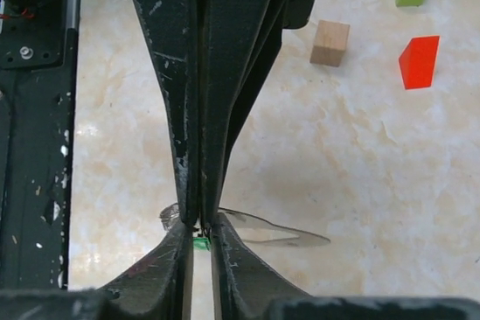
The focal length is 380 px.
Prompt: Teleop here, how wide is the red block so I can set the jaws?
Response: The width of the red block is 32 mm.

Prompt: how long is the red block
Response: The length of the red block is about 48 mm.

